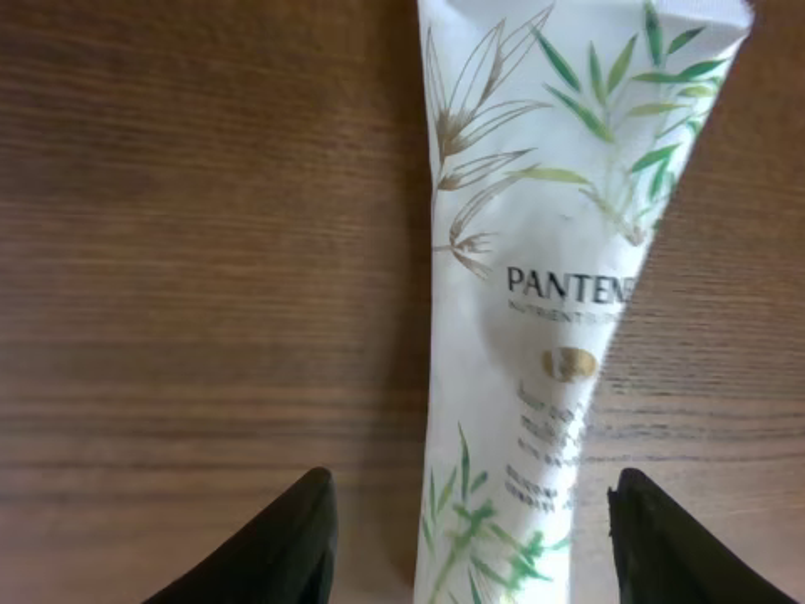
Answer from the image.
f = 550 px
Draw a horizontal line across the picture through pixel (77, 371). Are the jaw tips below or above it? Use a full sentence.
In the picture, the jaw tips are below pixel (77, 371).
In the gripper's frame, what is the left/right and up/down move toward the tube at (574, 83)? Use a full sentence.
To face the tube at (574, 83) head-on, the hand should translate 0.021 metres right and 0.066 metres up.
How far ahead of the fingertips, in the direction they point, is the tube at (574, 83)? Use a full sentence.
The forward distance from the fingertips along the gripper's axis to the tube at (574, 83) is 0.040 metres.
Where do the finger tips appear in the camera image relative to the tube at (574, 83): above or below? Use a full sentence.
In the camera image, the finger tips are below the tube at (574, 83).
